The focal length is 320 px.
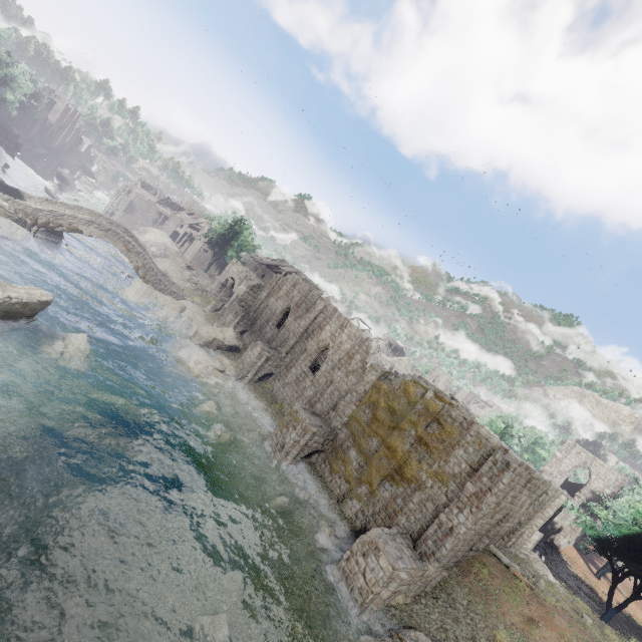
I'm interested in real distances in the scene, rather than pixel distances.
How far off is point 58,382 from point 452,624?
23627mm

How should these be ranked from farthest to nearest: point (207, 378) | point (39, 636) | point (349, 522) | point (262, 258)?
point (262, 258), point (207, 378), point (349, 522), point (39, 636)

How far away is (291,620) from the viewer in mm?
12773

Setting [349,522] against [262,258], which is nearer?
[349,522]

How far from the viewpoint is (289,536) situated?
1653cm

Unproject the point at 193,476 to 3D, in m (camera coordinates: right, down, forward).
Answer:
(-6.75, 8.23, 16.94)

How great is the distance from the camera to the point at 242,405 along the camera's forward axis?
84.7 ft

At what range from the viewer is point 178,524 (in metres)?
14.0

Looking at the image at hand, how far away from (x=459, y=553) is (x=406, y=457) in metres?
5.65

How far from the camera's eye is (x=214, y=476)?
17766mm

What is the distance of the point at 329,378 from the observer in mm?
26250

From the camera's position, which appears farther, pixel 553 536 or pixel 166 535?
pixel 553 536

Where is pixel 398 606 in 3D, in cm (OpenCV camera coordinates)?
(380, 1394, 1568)

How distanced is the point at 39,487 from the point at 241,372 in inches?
691

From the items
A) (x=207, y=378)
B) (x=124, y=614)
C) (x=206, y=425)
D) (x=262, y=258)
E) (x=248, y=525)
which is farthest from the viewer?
(x=262, y=258)

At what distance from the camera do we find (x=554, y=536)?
114 ft

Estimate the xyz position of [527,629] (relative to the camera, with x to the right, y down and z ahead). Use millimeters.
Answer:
(10867, 16261, 16922)

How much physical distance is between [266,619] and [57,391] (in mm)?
14444

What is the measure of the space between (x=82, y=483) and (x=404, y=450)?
16140mm

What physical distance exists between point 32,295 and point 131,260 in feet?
63.7

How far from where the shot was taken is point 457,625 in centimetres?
1595

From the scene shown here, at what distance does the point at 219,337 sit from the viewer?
31953 mm

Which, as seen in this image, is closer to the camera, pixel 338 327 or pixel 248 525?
pixel 248 525
